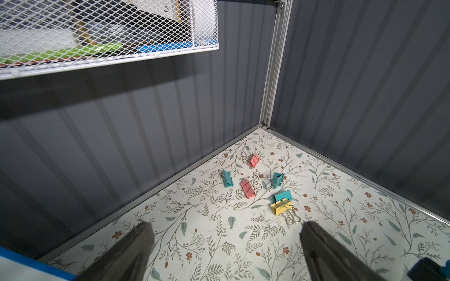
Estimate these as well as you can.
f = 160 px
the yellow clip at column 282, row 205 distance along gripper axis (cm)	22.9
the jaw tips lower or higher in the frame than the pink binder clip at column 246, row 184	lower
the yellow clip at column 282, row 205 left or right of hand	right
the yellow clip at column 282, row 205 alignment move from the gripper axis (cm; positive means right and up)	(14.7, -23.5)
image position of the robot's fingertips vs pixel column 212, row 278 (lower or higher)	higher
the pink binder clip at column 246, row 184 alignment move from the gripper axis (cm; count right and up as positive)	(6.4, -23.7)
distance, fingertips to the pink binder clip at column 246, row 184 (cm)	38.9
